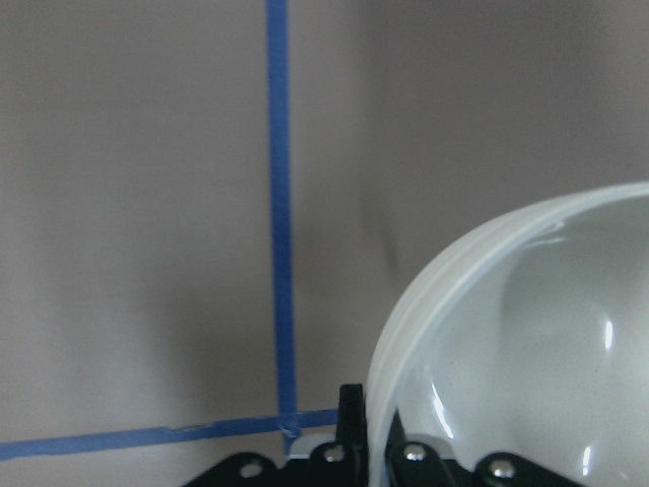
Looking through the camera, point x=359, y=317 is about 250 millimetres away.
The z-distance from the camera to point x=24, y=154 is 215 millimetres.
Seen from the camera, point x=544, y=324 lies at a depth of 195 millimetres.
Point x=538, y=31 appears at a camera distance of 235 millimetres.
Point x=188, y=137 and point x=544, y=324 sit about 179 millimetres from each other.
